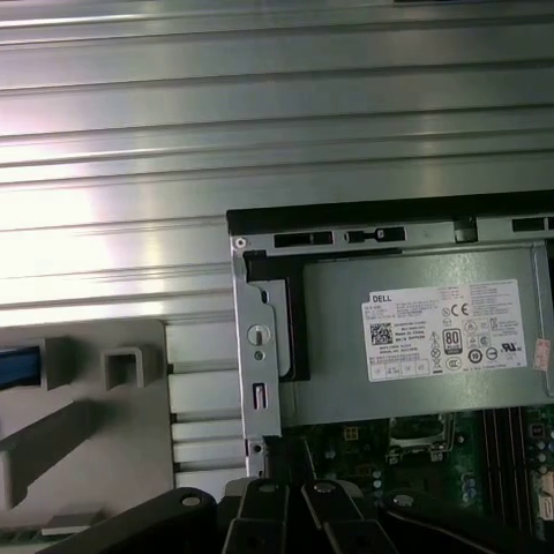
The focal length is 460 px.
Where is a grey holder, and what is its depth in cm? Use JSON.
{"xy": [61, 451], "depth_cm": 30.6}
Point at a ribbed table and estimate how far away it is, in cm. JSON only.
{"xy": [234, 115], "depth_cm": 38.3}
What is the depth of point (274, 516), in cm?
9.4
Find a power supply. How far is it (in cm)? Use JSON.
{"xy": [429, 335], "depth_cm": 21.8}
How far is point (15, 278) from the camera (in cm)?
37.3
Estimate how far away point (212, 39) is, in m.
0.39
